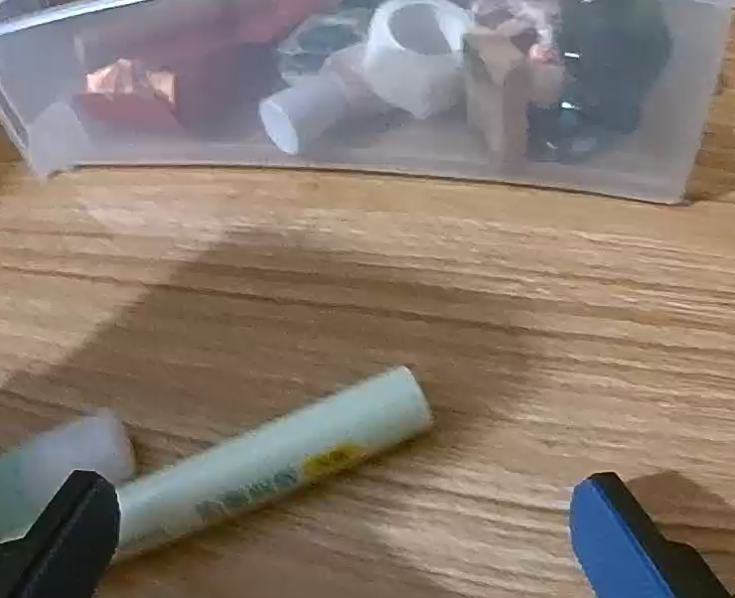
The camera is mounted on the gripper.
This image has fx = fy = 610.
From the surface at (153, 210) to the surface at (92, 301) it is 1.7in.
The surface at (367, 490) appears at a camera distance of 5.2in.
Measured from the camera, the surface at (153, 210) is 8.2in away.
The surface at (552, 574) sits 4.5in from the camera.
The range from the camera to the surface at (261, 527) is 5.1in.
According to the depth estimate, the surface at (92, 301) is 7.3in from the camera.
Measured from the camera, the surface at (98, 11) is 6.4in away.
